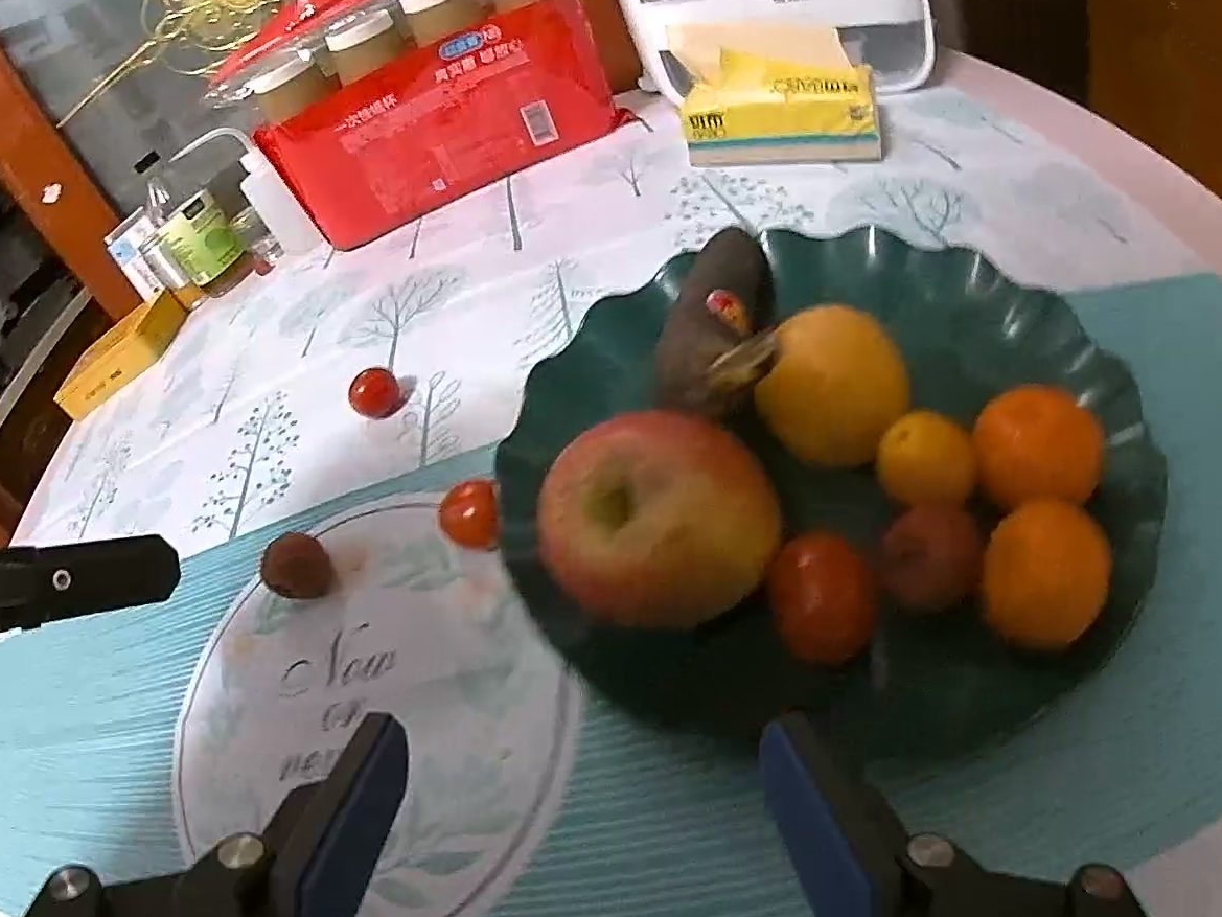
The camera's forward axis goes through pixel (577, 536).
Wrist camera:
1. pos of the apple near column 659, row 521 relative to cam, x right, y down, z forward, in cm
1.9, -0.8, 15.8
